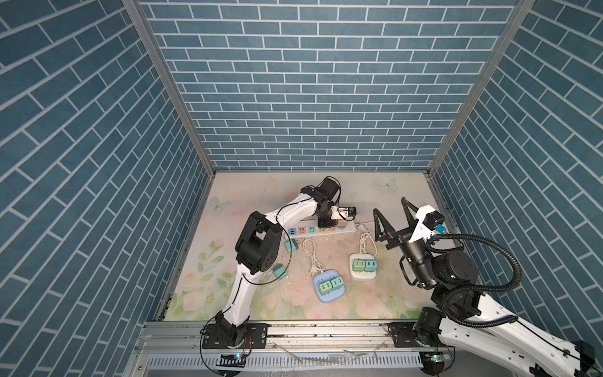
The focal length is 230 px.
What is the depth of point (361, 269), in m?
0.850
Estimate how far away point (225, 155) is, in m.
1.197
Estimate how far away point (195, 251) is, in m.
0.953
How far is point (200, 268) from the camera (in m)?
0.901
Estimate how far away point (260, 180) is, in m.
1.214
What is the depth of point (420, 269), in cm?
52.5
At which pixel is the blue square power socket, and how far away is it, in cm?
(337, 294), 81.3 cm
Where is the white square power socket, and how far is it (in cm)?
(372, 275), 85.7 cm
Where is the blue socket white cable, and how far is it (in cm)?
(309, 245), 96.5 cm
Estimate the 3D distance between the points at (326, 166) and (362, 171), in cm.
20.4
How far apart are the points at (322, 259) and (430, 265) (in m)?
0.496
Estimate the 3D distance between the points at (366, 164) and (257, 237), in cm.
82.6
